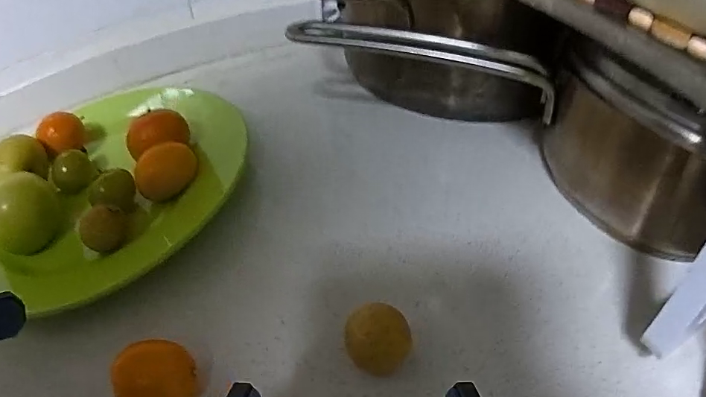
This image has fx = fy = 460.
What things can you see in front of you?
I can see a green plate with several round fruits on it, two more fruits on the white counter, and metal pots at the back.
How wide should I open the fingers to get around the yellowish fruit at pixel (x=377, y=337), in meters?
Just about 0.027m.
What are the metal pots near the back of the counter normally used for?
Cooking food
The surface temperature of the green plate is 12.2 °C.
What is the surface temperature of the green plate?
The green plate's surface temperature is 12.2 °C.
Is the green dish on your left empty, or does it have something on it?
It has fruit on it
